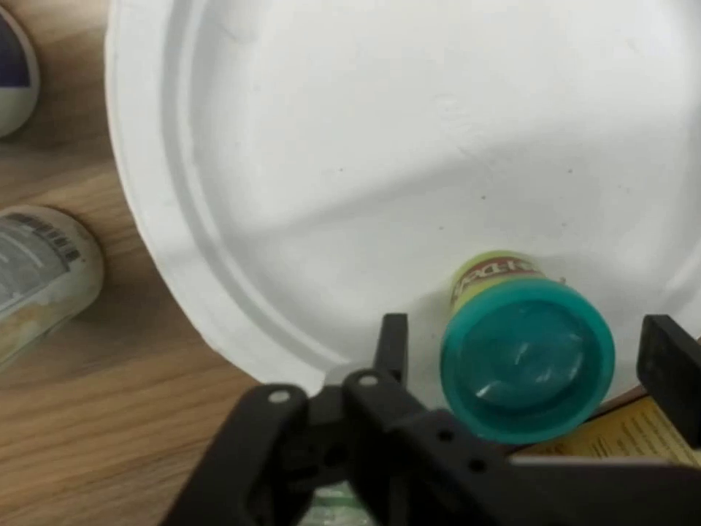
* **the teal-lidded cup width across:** 5 cm
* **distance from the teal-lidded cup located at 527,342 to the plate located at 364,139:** 9 cm
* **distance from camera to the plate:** 18 cm
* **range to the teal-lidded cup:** 15 cm
